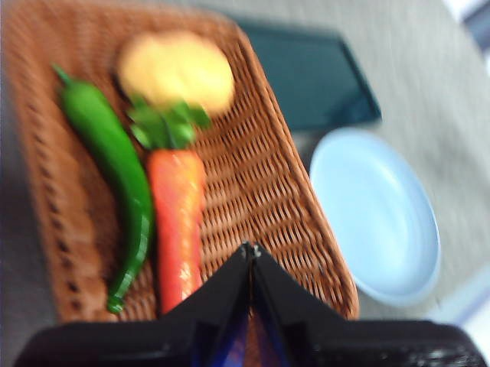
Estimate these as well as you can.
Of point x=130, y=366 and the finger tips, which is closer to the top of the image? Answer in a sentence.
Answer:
The finger tips are nearer the top of the image than point x=130, y=366.
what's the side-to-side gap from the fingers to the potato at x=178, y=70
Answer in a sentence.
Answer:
The lateral shift required before the jaws line up with the potato at x=178, y=70 is 0.055 metres to the left.
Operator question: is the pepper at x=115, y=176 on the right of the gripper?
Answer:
no
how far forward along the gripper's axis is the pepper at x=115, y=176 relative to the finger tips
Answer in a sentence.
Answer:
The gripper's remaining advance to be level with the pepper at x=115, y=176 is 0.113 metres.
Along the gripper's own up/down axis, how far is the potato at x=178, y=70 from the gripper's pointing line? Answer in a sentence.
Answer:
The end-effector-frame vertical offset from the gripper line to the potato at x=178, y=70 comes out to 0.060 metres up.
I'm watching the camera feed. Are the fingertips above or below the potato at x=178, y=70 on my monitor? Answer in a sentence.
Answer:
The fingertips appear below the potato at x=178, y=70 in the picture.
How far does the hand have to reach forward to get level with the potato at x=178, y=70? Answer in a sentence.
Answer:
To be level with the potato at x=178, y=70, the gripper must still advance 0.161 metres.
